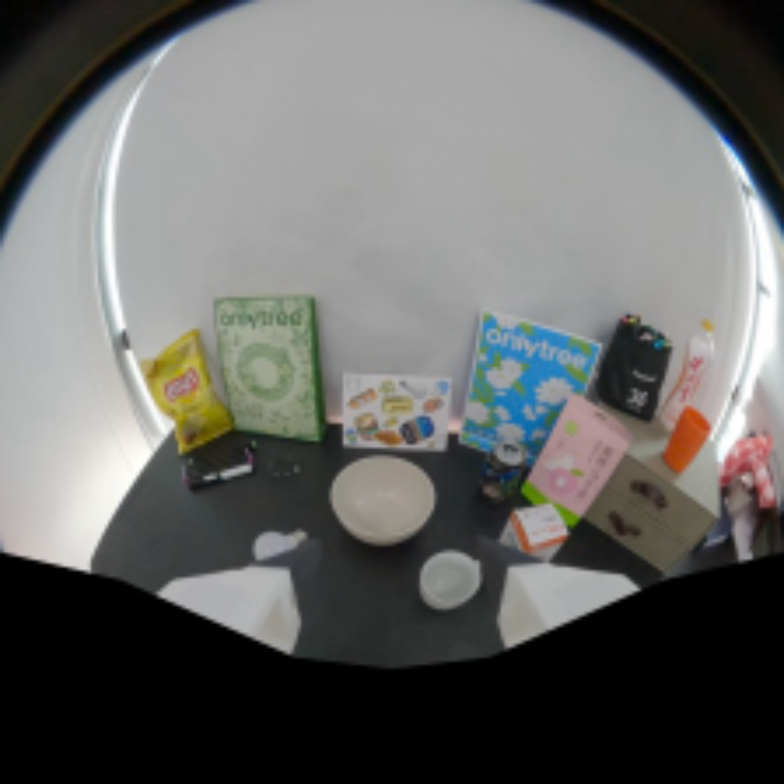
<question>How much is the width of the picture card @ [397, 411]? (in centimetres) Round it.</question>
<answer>Probably around 14 cm.</answer>
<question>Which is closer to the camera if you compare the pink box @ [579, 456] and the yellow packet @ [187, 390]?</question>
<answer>Looks like the pink box.</answer>
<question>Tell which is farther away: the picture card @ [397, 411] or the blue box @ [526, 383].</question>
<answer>My answer is the picture card.</answer>
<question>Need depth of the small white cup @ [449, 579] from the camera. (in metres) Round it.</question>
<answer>Around 0.35 m.</answer>
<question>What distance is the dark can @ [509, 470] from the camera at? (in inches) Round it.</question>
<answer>Approximately 17 in.</answer>
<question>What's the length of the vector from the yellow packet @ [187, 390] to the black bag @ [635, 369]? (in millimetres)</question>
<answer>About 837 mm, straight-line.</answer>
